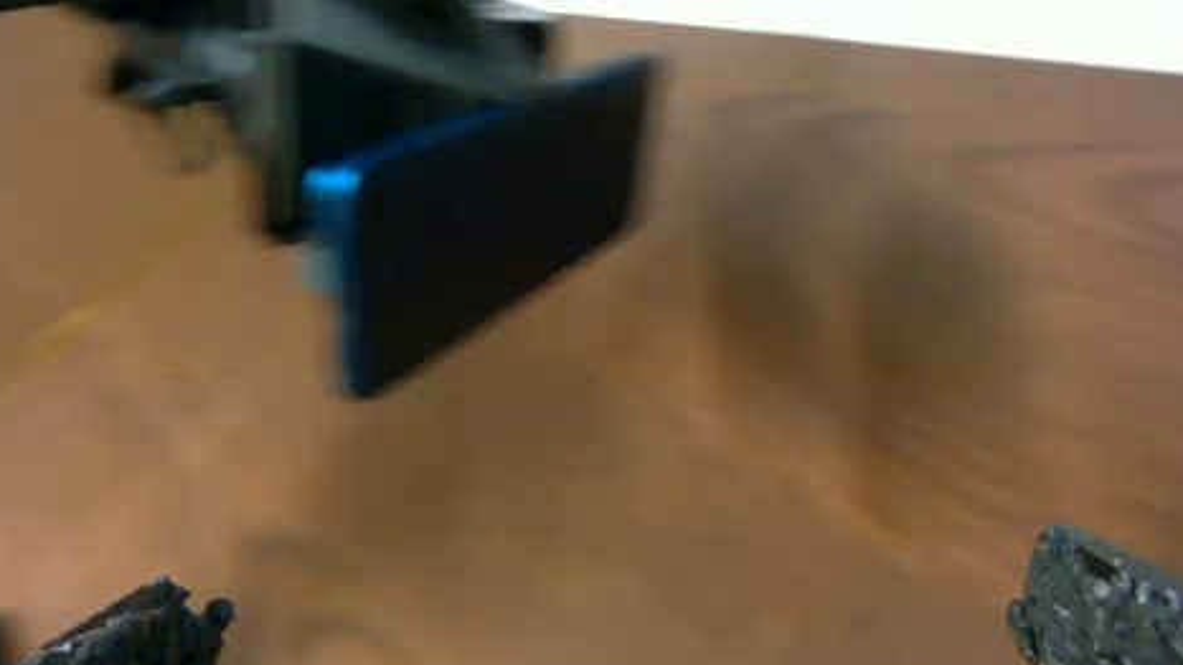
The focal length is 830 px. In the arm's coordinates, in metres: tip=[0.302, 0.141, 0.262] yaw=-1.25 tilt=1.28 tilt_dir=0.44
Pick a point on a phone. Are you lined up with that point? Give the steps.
Phone: pixel (470, 206)
Where the gripper would land if it went straight down: below the image
Error right in the image ≈ -0.051 m
Error up in the image ≈ 0.163 m
Image right, in the arm's axes = (cos(yaw), sin(yaw)) = (cos(-1.25), sin(-1.25)) = (0.315, -0.949)
Image up, in the arm's axes = (-sin(yaw), cos(yaw)) = (0.949, 0.315)
Move = error right × image right + error up × image up = -0.051 × (0.315, -0.949) + 0.163 × (0.949, 0.315) = (0.139, 0.100) m
Goal = tip + move = (0.302, 0.141) + (0.139, 0.100) = (0.441, 0.241) m
Length of the move = √(0.139² + 0.100²) = 0.171 m
Lined up (within 0.02 m)? 0.171 ≥ 0.02, so no
